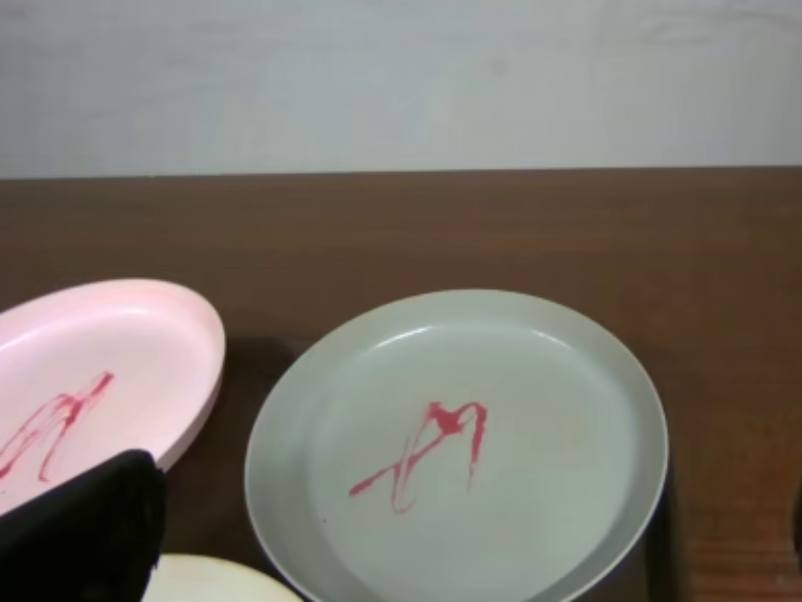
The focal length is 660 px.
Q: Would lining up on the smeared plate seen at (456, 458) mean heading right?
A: no
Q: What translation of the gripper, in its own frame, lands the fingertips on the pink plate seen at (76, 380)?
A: The TCP reaches the pink plate seen at (76, 380) after a tool-frame translation of 22.9 cm to the left, 15.5 cm down and 23.5 cm forward.
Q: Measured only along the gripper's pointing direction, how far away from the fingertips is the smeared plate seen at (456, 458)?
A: 17.3 cm along the approach axis.
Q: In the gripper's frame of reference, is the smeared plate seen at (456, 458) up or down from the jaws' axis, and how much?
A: In the gripper's own frame, the vertical correction needed to align with the smeared plate seen at (456, 458) is 15.3 cm down.
